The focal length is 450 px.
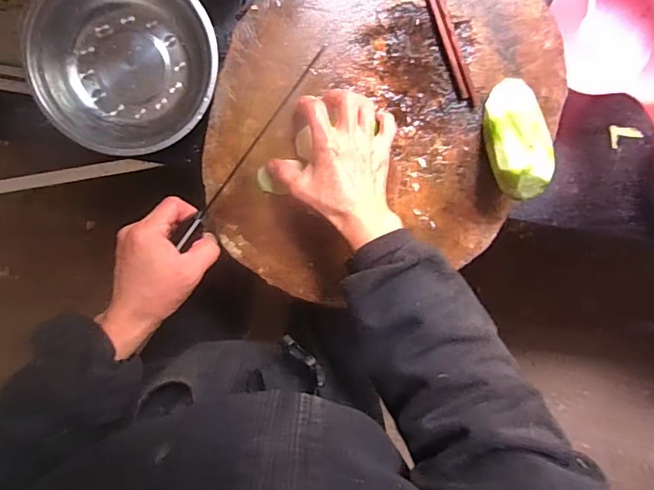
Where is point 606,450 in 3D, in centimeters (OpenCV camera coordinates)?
(80.3, 59.5, 146.8)

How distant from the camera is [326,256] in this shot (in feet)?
1.697

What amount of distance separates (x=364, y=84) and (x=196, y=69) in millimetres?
199

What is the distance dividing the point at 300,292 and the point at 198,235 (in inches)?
6.65

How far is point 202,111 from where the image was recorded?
19.11 inches

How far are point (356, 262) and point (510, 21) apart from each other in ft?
1.048

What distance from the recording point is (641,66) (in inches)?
24.24

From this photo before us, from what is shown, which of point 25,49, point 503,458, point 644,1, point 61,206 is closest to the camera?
point 503,458

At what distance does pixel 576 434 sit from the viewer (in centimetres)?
143.2

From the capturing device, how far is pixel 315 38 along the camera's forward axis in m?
0.468

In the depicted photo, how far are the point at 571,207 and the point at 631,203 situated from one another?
0.083m

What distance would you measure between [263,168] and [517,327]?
115.4cm

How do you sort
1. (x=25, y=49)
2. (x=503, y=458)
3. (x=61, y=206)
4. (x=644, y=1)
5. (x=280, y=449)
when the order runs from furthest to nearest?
(x=61, y=206) → (x=644, y=1) → (x=25, y=49) → (x=503, y=458) → (x=280, y=449)

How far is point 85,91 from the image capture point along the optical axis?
19.44 inches

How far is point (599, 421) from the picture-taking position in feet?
4.705

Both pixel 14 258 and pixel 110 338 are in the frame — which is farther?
pixel 14 258

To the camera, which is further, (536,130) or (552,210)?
(552,210)

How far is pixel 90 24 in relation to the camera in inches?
18.85

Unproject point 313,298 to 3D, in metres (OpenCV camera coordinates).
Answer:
(-0.020, 0.060, 0.523)

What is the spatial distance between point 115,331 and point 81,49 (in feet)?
1.140

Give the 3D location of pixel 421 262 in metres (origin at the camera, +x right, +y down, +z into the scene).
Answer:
(0.079, 0.014, 0.406)

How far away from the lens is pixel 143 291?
35.8 cm

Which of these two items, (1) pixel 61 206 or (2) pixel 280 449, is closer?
(2) pixel 280 449
